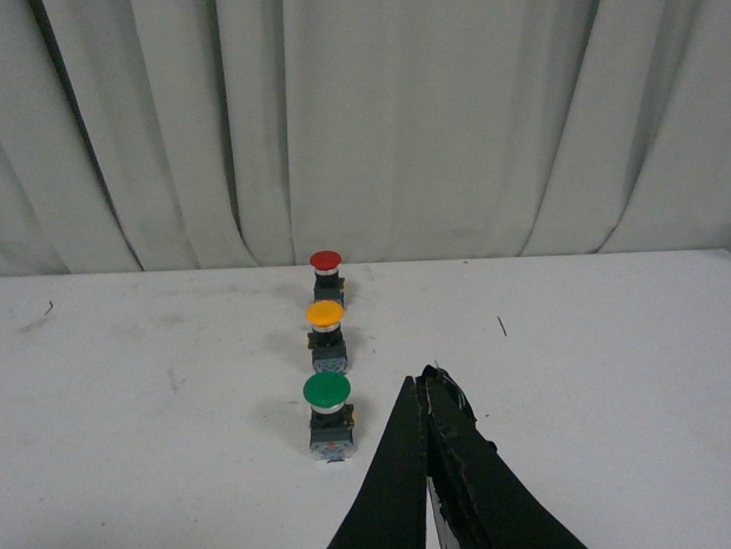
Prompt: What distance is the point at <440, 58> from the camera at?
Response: about 20.3 inches

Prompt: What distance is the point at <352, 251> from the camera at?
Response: about 26.6 inches

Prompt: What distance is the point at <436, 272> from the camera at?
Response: about 26.1 inches

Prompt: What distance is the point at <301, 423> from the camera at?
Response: about 17.3 inches

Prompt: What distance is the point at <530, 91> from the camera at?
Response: about 21.4 inches

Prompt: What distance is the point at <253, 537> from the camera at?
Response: about 13.7 inches

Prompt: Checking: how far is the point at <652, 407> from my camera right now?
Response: about 17.6 inches

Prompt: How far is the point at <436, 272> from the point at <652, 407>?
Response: about 12.1 inches

